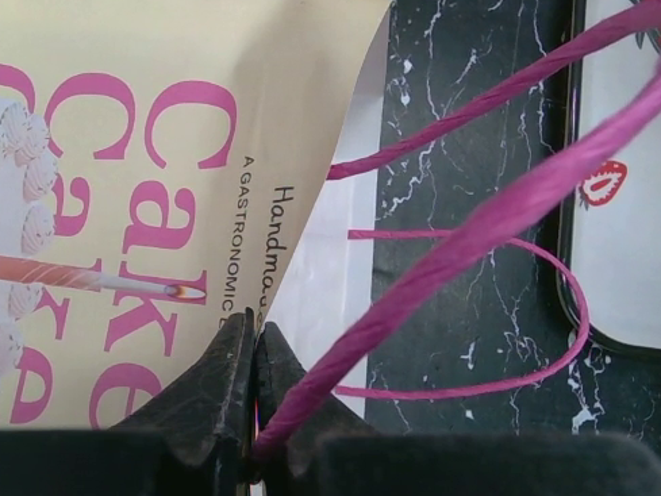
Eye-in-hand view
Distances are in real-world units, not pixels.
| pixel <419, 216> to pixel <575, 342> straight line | 4.9 inches. |
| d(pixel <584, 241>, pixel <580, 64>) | 4.4 inches. |
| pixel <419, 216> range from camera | 14.4 inches. |
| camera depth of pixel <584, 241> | 15.3 inches. |
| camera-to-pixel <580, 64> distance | 15.5 inches. |
